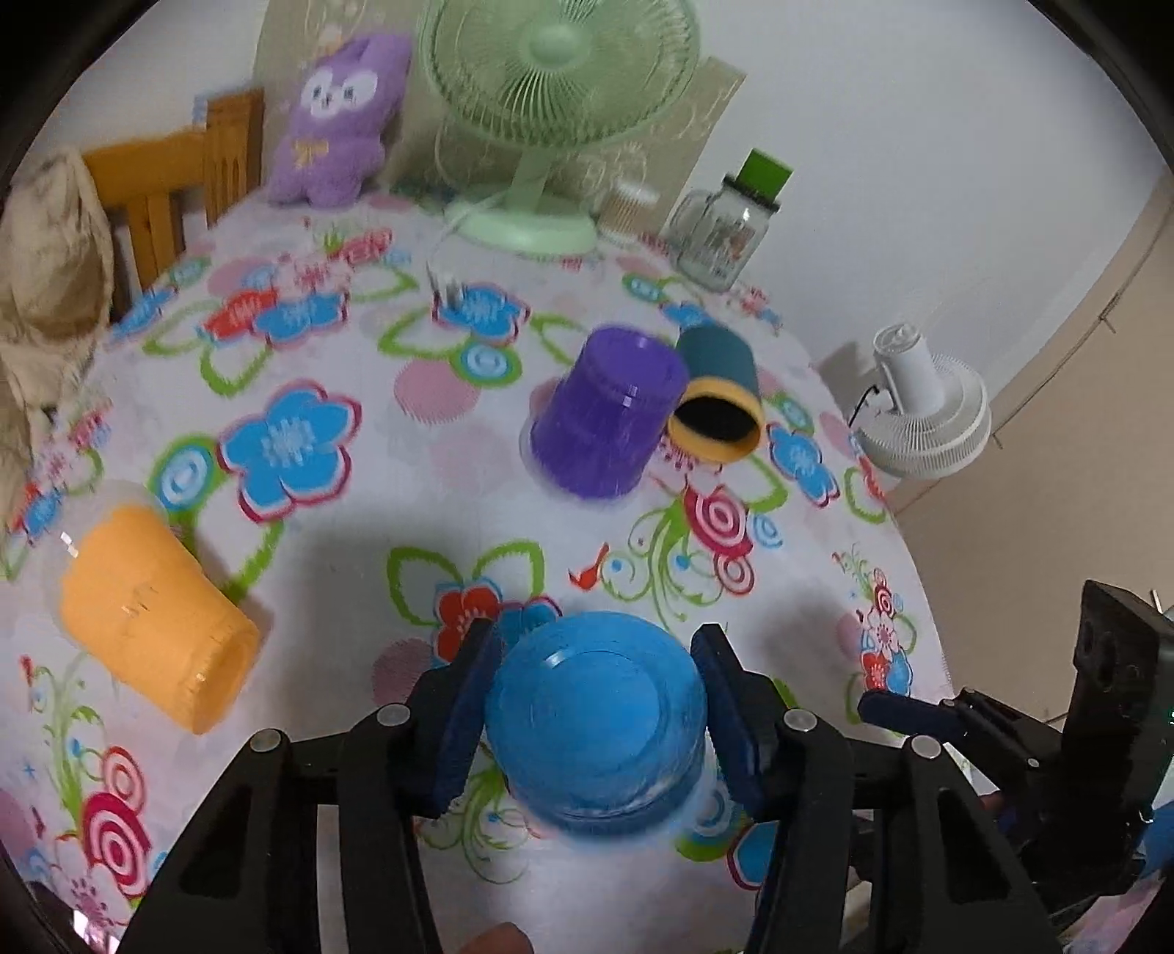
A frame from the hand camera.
(1) Looking at this picture, how long is the purple cup at <601, 425>? [metres] Tell me briefly.
Solution: About 0.091 m.
(2) Which is the far one, the purple cup at <601, 425> or the white fan at <935, 428>? Tell me briefly.
Solution: Farther: the white fan
(3) Ignore everything else; how wide is the purple cup at <601, 425>? [metres] Tell me briefly.
Solution: Maybe 0.057 m.
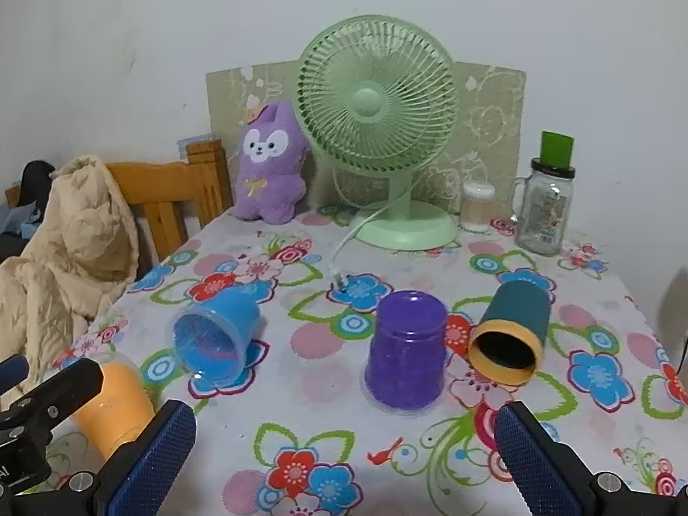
(4) Which is the far one, the green desk fan at <377, 94> or the beige jacket at <78, 263>? Tell me briefly.
Solution: Farther: the beige jacket
